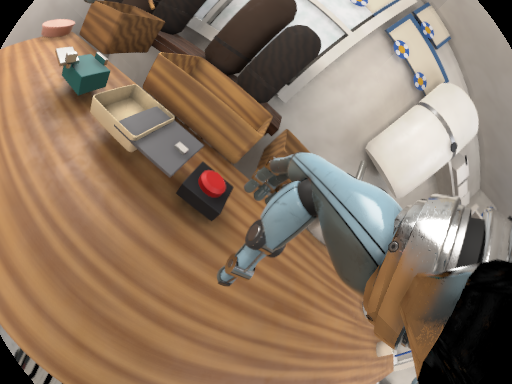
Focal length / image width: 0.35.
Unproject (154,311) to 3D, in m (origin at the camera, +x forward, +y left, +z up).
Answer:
(0.189, 0.150, -0.177)

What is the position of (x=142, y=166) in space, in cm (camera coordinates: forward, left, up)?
(31.1, 23.4, 5.3)

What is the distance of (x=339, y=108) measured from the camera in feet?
3.505

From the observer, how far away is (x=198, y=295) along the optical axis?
0.254 meters

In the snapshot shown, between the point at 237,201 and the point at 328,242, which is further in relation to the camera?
the point at 237,201

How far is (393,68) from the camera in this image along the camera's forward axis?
767 millimetres

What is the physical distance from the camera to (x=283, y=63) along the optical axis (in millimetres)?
598

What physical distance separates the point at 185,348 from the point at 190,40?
161.6 centimetres

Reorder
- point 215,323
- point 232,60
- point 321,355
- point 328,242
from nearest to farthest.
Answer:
1. point 328,242
2. point 215,323
3. point 321,355
4. point 232,60

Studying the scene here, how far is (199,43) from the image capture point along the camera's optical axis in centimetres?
93.5

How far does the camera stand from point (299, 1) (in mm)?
616

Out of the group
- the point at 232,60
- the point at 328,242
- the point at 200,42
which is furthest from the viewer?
the point at 200,42

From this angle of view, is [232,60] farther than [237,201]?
Yes

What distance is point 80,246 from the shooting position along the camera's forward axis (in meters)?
0.156

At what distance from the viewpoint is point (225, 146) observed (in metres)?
0.495

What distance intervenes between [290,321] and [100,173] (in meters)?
0.515

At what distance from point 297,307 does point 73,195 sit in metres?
0.541

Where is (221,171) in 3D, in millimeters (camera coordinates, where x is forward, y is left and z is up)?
(484, 96, 57)

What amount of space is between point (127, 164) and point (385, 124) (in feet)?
5.018

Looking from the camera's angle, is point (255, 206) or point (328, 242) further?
point (255, 206)

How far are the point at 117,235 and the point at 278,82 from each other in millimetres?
785

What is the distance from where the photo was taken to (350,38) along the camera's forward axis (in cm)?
68.9

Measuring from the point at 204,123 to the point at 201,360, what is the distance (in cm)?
54.5
